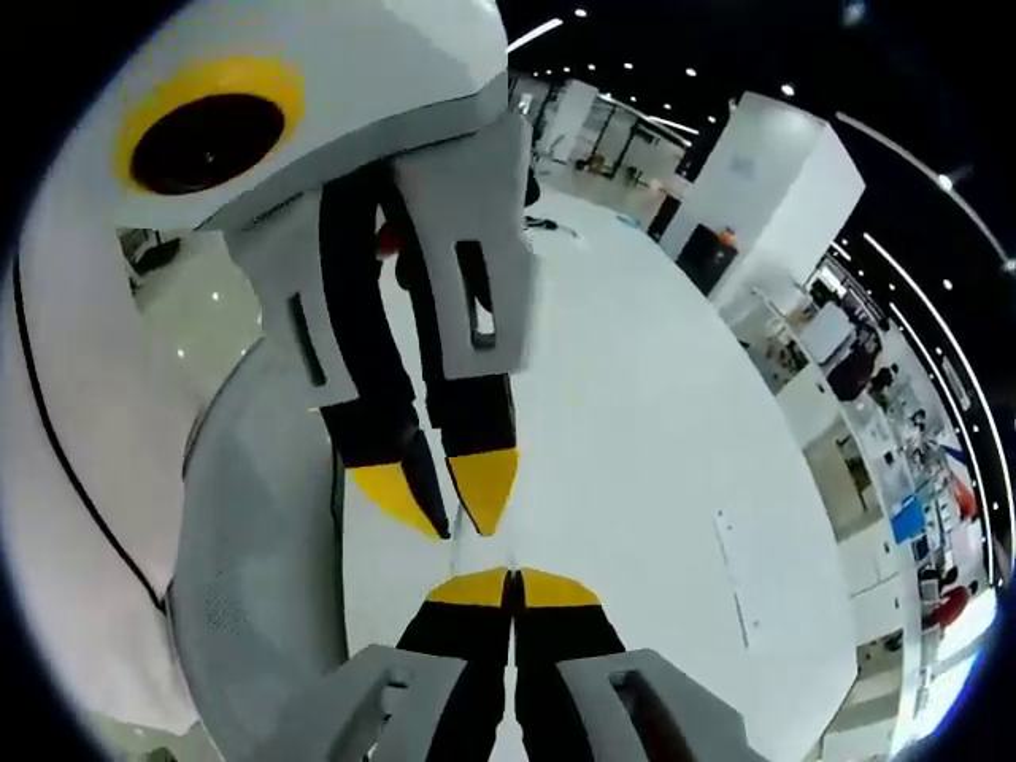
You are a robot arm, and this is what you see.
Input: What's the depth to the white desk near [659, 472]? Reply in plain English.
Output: Roughly 20.4 in from the viewpoint.
